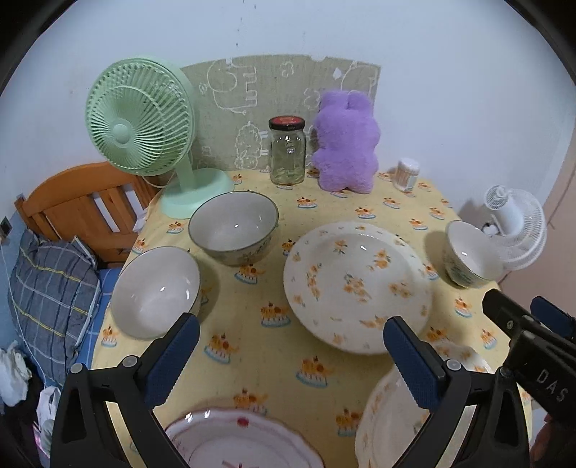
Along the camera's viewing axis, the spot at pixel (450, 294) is 287 millimeters out.
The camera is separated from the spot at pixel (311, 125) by 442 millimeters.
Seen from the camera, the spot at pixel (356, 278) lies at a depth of 308 millimeters.
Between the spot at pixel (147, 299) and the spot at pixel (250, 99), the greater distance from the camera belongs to the spot at pixel (250, 99).
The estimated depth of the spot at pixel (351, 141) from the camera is 378 millimeters.
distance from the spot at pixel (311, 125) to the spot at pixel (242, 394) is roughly 514 millimeters
